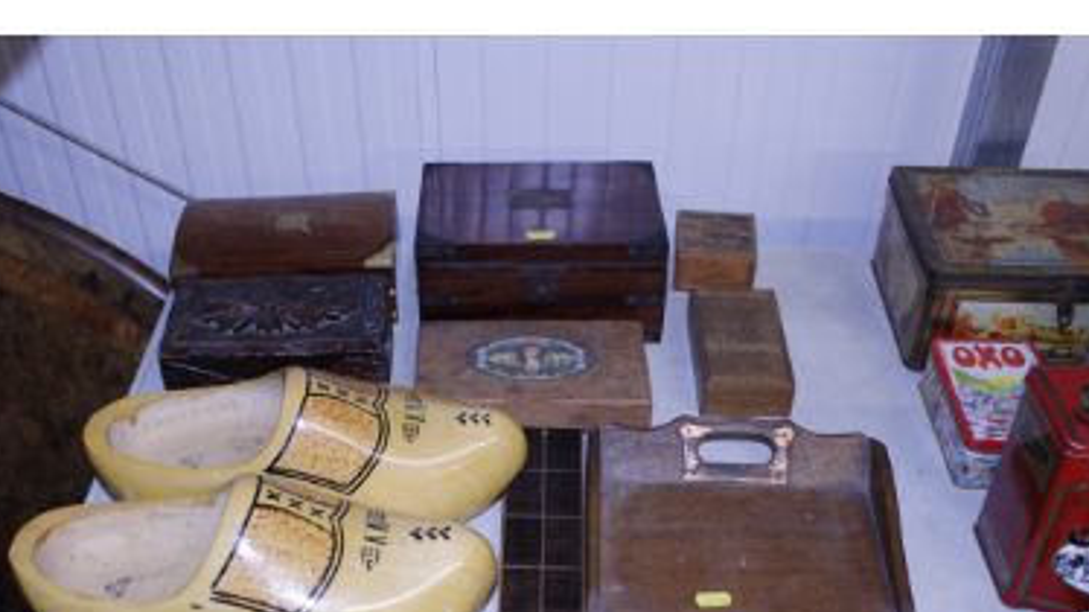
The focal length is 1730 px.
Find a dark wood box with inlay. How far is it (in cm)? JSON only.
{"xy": [543, 243], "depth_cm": 128.5}
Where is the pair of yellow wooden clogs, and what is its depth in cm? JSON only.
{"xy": [275, 531], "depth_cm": 106.2}
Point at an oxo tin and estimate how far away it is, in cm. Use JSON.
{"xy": [973, 403], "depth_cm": 123.1}
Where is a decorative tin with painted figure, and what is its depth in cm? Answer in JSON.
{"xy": [1011, 252], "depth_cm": 128.6}
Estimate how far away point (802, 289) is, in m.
1.415
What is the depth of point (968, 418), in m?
1.221
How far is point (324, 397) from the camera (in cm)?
115.5
